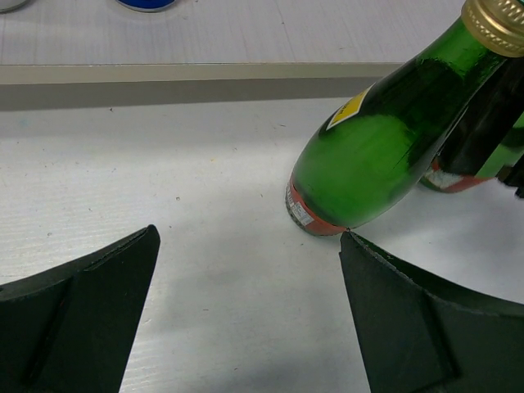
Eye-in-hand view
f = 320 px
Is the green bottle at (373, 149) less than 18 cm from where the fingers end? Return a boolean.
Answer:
true
